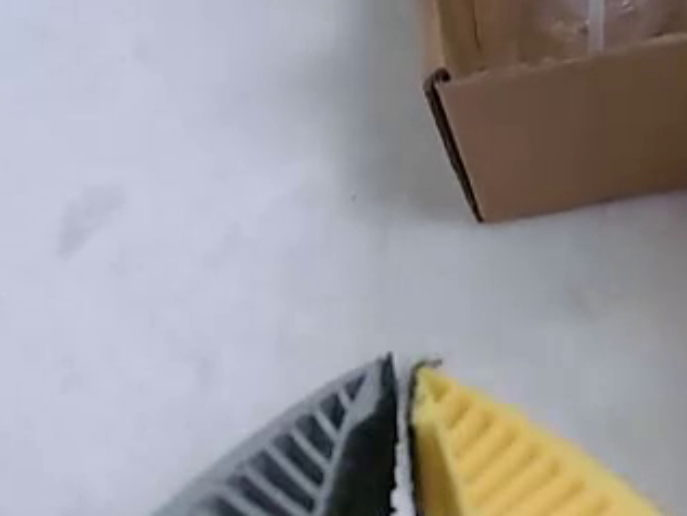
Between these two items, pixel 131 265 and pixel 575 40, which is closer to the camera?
pixel 575 40

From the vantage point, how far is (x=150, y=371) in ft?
0.881

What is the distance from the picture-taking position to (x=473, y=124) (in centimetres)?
22.6

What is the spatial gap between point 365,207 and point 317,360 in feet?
0.161

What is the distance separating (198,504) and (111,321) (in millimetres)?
183

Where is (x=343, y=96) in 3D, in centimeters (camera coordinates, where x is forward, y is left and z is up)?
(30.7, 0.0, 5.1)

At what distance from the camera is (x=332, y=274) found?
26.8 cm

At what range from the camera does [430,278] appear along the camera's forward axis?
25.8cm

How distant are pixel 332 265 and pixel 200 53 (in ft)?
0.361

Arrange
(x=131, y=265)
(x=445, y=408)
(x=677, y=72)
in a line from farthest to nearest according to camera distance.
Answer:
(x=131, y=265), (x=677, y=72), (x=445, y=408)

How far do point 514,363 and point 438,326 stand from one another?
23 millimetres

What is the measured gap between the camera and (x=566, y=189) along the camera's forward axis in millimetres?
252

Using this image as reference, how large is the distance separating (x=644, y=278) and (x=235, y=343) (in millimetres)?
108

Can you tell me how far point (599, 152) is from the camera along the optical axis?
0.239 meters

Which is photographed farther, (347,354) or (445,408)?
(347,354)

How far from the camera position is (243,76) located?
0.326 m

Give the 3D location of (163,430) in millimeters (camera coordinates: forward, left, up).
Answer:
(256, 44, -43)

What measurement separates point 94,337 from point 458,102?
126 millimetres

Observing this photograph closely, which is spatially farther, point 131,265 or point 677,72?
point 131,265

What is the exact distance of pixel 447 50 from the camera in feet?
0.730

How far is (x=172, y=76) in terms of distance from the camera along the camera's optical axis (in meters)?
0.336

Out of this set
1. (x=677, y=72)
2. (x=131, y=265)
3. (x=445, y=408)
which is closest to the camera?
(x=445, y=408)

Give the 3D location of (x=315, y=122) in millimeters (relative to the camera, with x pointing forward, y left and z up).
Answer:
(304, 9, 42)
